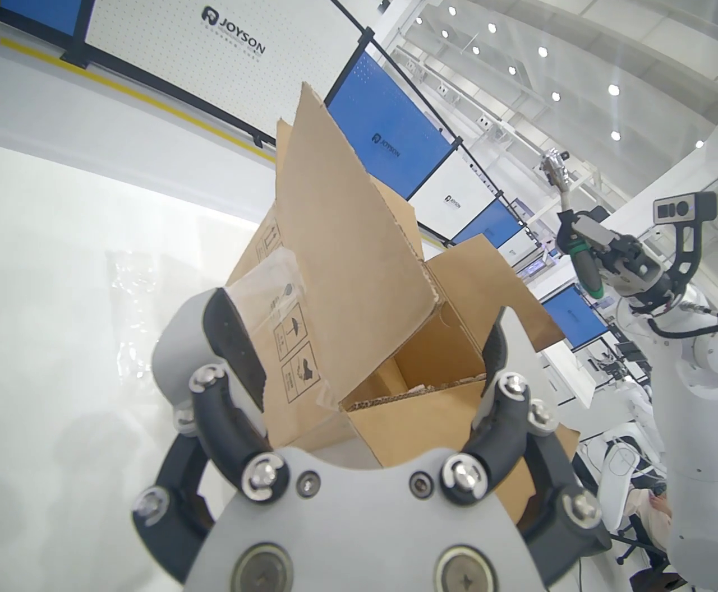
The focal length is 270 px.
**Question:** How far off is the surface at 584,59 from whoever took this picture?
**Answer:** 4.78 meters

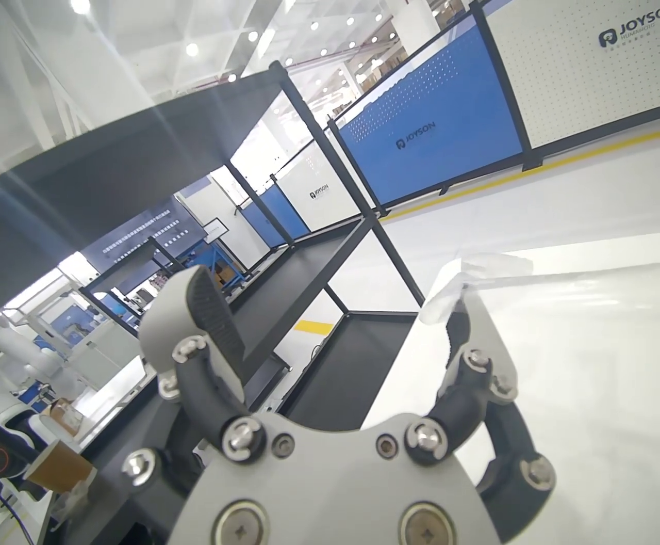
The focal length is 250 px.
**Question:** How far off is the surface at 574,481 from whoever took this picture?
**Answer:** 0.15 meters

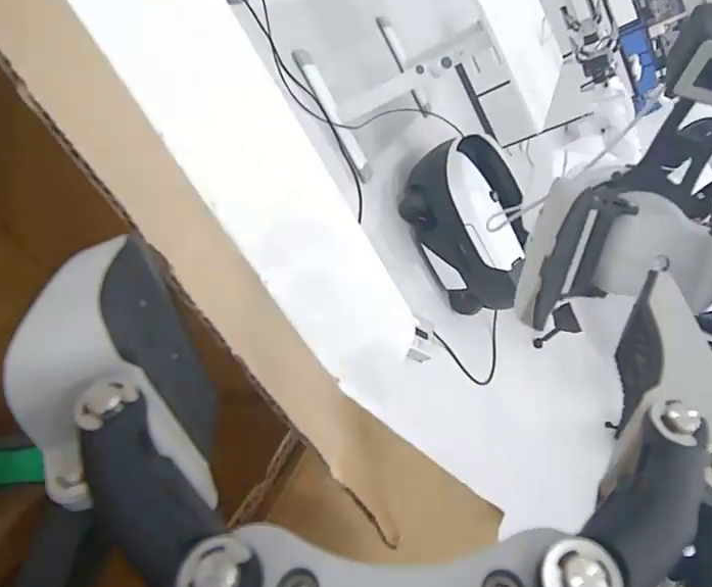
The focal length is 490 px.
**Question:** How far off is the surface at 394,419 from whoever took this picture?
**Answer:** 1.64 meters

